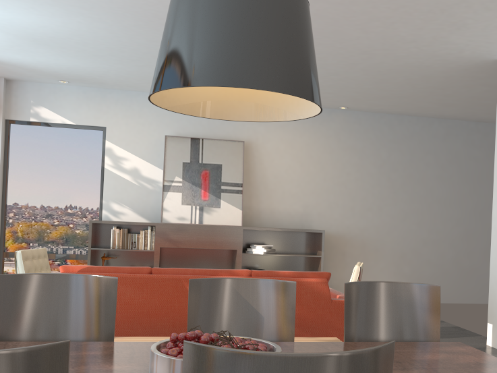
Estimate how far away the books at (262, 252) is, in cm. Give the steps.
Edges: (244, 253), (276, 253)
Actual span ≈ 48.2 cm
Span in the image = 276 - 244 = 32 px
Focal length ≈ 600 px
Depth = focal length · actual span / span in the image = 600 · 48.2 / 32 = 903.8 cm
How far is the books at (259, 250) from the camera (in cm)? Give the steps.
Edges: (246, 251), (275, 250)
Actual span ≈ 45.0 cm
Span in the image = √((275 - 246)² + (251 - 250)²) = 29 px
Depth = focal length · actual span / span in the image = 600 · 45.0 / 29 = 931.0 cm
